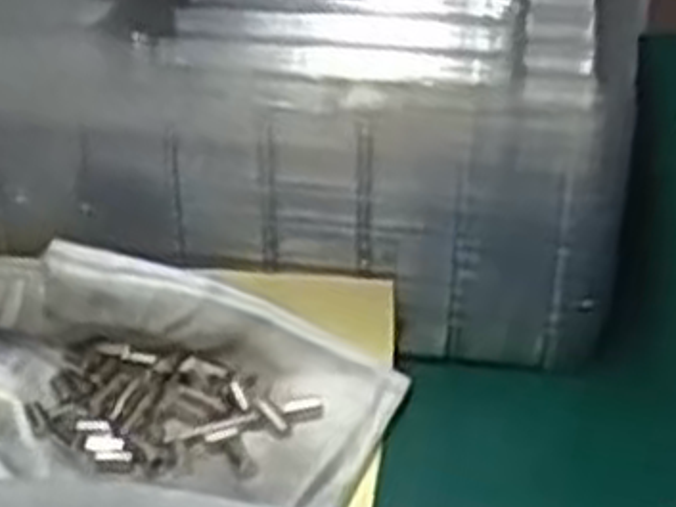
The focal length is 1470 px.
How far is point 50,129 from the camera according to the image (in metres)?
0.415

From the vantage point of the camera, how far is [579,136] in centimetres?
39.9

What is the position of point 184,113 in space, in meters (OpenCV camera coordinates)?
(-0.043, -0.039, 0.407)

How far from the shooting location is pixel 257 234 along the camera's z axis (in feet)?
1.409

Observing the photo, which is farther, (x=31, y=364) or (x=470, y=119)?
(x=31, y=364)

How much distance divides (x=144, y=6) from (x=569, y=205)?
0.131 metres

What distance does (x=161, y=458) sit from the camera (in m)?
0.420

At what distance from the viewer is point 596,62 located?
0.400m

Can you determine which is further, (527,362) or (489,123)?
(527,362)

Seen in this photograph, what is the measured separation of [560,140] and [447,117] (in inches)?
1.22

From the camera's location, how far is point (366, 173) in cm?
40.9

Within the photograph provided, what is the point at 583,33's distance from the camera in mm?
423

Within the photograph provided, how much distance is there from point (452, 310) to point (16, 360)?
0.436ft

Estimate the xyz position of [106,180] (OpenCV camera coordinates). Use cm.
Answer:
(-6.7, -2.1, 42.4)

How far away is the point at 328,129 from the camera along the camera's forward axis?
1.314ft

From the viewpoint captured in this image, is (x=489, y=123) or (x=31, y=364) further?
(x=31, y=364)

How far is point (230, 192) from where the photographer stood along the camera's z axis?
16.60 inches

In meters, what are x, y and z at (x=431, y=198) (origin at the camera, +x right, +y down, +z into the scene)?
(0.026, -0.016, 0.412)

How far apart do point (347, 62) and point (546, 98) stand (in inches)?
2.16

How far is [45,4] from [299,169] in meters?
0.090
